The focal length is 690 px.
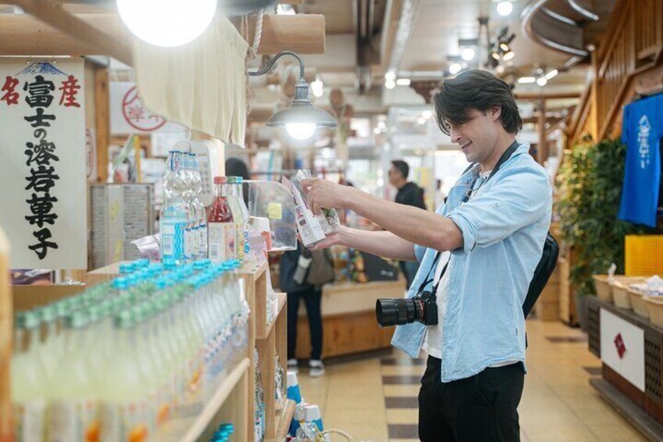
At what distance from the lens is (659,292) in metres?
4.63

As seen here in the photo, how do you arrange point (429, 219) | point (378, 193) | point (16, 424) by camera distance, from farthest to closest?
point (378, 193), point (429, 219), point (16, 424)

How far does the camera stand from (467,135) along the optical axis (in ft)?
7.49

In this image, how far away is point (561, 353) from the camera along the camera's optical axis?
22.7ft

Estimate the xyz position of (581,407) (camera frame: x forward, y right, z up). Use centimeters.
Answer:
(518, 189, -141)

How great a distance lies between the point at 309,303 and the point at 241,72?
12.8ft

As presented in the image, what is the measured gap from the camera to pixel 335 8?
409 inches

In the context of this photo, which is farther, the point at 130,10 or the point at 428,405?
the point at 428,405

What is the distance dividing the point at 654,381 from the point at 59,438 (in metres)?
4.22

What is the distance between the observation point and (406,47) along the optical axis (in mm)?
9492

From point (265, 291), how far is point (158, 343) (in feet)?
2.90

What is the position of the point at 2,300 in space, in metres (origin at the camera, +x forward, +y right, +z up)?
(0.96, -0.46, -0.11)

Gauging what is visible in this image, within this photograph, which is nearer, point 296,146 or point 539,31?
point 539,31

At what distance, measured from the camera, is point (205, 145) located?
7.64 feet

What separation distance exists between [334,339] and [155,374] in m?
5.47

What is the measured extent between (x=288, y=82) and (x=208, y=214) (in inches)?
220

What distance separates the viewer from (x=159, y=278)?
1.59 m

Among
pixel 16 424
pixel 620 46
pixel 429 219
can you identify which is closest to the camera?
pixel 16 424

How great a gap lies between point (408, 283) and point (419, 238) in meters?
5.96

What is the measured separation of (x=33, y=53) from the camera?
2.61 m

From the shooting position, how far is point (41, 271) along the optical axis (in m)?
4.16

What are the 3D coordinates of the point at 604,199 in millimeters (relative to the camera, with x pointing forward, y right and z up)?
(7121, 2840, 219)

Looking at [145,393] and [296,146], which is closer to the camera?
[145,393]
